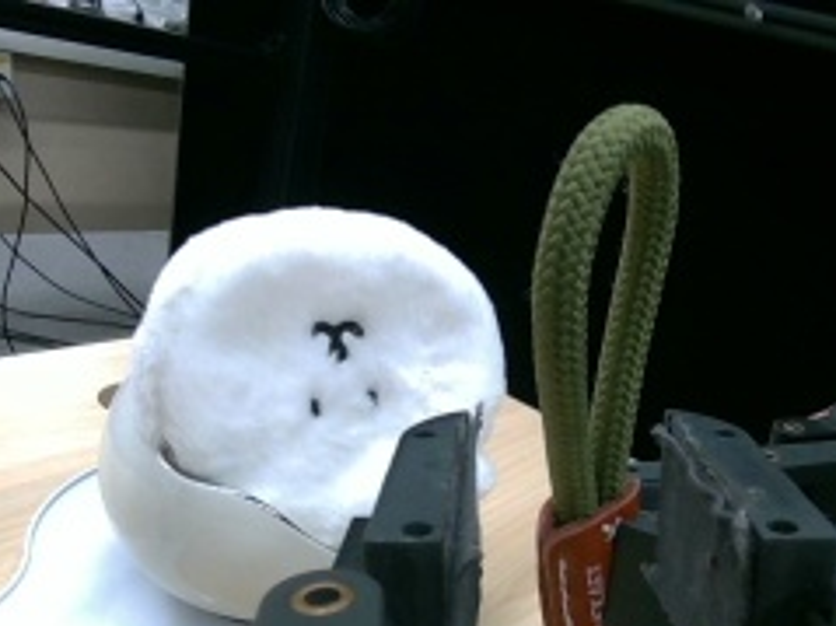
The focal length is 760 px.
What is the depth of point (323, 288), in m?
0.28
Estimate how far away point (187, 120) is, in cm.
129.9
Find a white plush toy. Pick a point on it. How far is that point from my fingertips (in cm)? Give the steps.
Where the fingertips would meet: at (574, 470), depth: about 11.4 cm
White plush toy: at (316, 337), depth: about 28.6 cm
Forward = object depth - fingertip depth = 28.6 - 11.4 = 17.2 cm
Right of the fingertips: about -8.2 cm
Down from the fingertips: about -3.9 cm
Distance = sqrt(forward^2 + right^2 + down^2) = sqrt(17.2^2 + (-8.2)^2 + (-3.9)^2) = 19.4 cm
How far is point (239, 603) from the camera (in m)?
0.28
